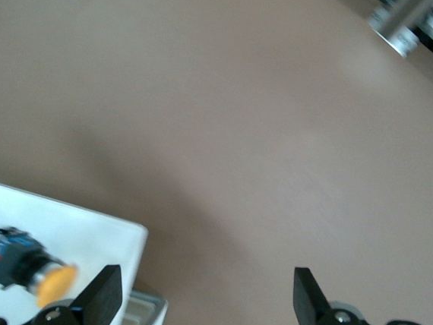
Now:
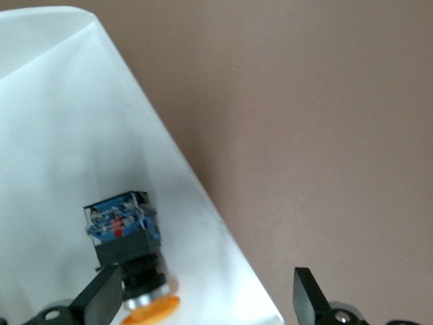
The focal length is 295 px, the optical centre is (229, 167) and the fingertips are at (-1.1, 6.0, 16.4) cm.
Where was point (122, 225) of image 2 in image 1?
out of view
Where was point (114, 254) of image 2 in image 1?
[5, 272]
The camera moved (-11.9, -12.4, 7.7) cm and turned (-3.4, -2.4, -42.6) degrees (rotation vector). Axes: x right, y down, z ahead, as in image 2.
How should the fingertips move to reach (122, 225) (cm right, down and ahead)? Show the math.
Match in image 1: out of view, so can't triangulate
Depth: about 18.3 cm
Right of the camera = (x - centre x) * depth / focal length = (122 - 229) * 18.3 / 295 = -6.6 cm
Down from the camera = (y - centre y) * depth / focal length = (225 - 167) * 18.3 / 295 = 3.6 cm
From the fingertips = (right, down, depth) - fingertips = (-6.6, 3.6, 18.3) - (-1.1, 6.0, 16.4) = (-5.5, -2.4, 1.9) cm
Between the fingers? no
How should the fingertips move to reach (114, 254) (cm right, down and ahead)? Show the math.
Match in image 1: (5, 272)
Lens distortion: small
Without the rotation = (5, 272) rotated by (3.4, 2.4, 42.6) degrees = (18, 84)
Parallax in y = 84 - 254 = -170 px
Pixels from centre = 84 - 167 = -83 px
Depth = (focal length * move down - pixels from centre * move ahead) / parallax = (295 * (-12.4) - (-83) * 7.7) / (-170) = (-3658 - (-639.1)) / (-170) = -3018.9 / (-170) = 17.8 cm
Right of the camera = (x - centre x) * depth / focal length = (114 - 229) * 17.8 / 295 = -6.9 cm
Down from the camera = (y - centre y) * depth / focal length = (254 - 167) * 17.8 / 295 = 5.2 cm
From the fingertips = (right, down, depth) - fingertips = (-6.9, 5.2, 17.8) - (-1.1, 6.0, 16.4) = (-5.8, -0.8, 1.4) cm
Between the fingers? no
